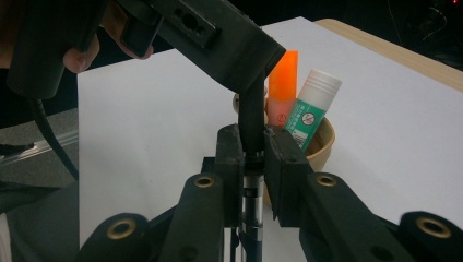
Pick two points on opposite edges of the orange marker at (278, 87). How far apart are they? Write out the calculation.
Actual span ≈ 2.3 cm
Edges: (269, 87), (296, 88)
Span in the image = √((296 − 269)² + (88 − 87)²) = 27 px
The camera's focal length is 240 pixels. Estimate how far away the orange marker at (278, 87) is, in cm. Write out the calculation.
Depth = focal length × actual span ÷ span in the image = 240 × 2.3 ÷ 27 = 20.4 cm
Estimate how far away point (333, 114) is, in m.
0.31
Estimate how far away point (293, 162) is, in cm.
7.3
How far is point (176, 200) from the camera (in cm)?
23.5
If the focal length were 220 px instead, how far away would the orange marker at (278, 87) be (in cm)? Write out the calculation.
Depth = focal length × actual span ÷ span in the image = 220 × 2.3 ÷ 27 = 18.7 cm
